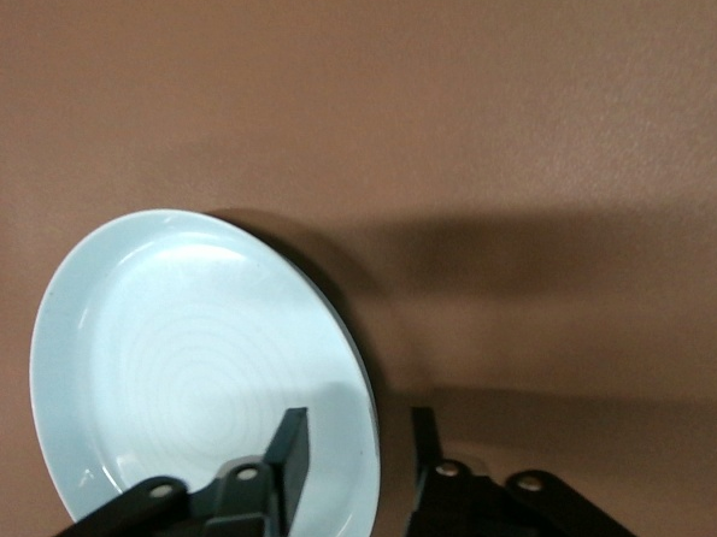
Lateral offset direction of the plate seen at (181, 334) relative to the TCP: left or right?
left

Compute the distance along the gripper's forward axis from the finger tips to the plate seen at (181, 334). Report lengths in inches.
2.2

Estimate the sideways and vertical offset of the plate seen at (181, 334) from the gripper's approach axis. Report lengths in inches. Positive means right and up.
-3.3, 0.8

